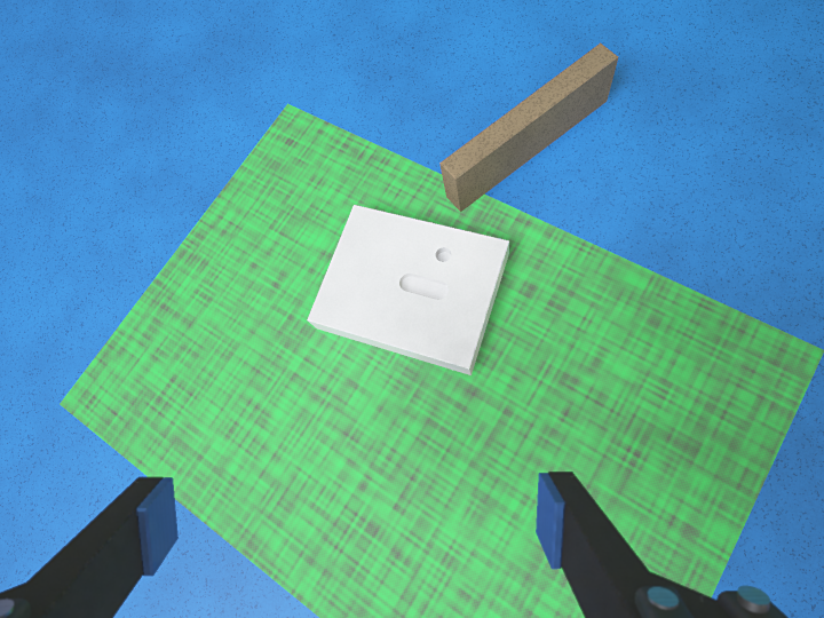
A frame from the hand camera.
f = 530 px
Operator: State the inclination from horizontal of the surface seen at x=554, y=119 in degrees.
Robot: around 90°
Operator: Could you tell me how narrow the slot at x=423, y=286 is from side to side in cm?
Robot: around 1.0 cm
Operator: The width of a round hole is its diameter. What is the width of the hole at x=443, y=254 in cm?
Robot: around 0.8 cm
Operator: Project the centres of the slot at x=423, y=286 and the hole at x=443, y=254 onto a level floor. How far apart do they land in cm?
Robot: around 1.9 cm
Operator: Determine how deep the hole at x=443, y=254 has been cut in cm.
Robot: around 0.5 cm
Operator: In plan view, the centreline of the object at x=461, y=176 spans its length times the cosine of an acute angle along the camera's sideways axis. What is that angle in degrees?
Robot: around 37°
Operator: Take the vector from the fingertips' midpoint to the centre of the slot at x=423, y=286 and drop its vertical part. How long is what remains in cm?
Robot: around 9.6 cm
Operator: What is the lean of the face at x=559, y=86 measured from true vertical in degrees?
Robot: around 90°
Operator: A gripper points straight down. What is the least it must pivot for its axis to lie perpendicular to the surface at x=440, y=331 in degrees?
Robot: around 0°
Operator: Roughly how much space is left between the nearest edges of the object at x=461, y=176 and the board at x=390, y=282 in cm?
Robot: around 1.6 cm
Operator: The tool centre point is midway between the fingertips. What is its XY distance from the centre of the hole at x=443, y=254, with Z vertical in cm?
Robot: around 11.3 cm
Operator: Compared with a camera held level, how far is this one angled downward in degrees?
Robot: around 69°
